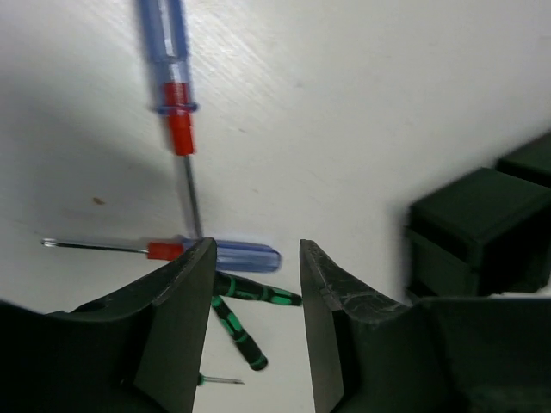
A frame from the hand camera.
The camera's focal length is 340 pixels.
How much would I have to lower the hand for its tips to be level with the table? 9.9 centimeters.
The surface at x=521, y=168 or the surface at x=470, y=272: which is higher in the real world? The surface at x=470, y=272.
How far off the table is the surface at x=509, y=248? 4.0 centimeters.
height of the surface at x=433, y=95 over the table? 0.0 centimeters.
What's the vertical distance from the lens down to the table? 21.6 centimeters.
